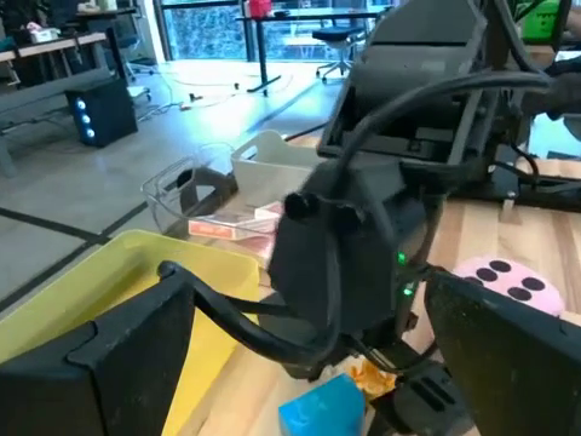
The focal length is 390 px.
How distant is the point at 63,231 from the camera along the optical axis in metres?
2.215

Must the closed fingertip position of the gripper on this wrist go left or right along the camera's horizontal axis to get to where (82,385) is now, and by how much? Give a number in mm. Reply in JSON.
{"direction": "left", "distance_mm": 37}

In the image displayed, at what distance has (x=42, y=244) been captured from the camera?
2.128 metres

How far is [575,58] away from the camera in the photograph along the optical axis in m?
1.570

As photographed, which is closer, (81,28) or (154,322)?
(154,322)

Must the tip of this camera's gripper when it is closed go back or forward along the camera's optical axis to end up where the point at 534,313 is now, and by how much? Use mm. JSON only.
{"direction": "back", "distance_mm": 31}

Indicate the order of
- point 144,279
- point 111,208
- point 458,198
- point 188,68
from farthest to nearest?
point 188,68
point 111,208
point 458,198
point 144,279

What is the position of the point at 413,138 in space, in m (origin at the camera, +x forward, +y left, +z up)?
(0.206, -0.064, 0.041)

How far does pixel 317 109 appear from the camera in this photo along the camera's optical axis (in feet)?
12.405

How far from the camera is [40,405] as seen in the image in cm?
4.6

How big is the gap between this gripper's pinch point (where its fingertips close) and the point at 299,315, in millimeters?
80

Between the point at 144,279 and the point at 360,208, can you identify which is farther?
the point at 144,279

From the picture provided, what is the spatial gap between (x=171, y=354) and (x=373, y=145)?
159 mm

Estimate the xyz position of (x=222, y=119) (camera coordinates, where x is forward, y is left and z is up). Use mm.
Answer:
(3780, 662, 951)

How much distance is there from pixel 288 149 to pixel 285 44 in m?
4.589

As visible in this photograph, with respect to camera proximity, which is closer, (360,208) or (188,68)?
(360,208)

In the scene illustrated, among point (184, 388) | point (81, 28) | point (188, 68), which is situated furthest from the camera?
point (188, 68)

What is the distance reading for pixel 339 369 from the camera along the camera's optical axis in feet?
1.178

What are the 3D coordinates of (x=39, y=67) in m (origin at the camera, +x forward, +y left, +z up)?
(3.294, 2.158, 1.294)

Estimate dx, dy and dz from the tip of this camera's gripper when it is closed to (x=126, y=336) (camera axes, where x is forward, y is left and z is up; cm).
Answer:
(-4.2, 3.6, 0.0)

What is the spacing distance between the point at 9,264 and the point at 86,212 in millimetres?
536

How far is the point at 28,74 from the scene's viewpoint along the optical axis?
323.4 centimetres

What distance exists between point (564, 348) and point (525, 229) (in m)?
0.536

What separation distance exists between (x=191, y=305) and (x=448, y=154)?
14.8 centimetres

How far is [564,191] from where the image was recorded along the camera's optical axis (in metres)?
0.560

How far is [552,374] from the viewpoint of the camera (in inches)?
2.56

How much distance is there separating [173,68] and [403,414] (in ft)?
19.151
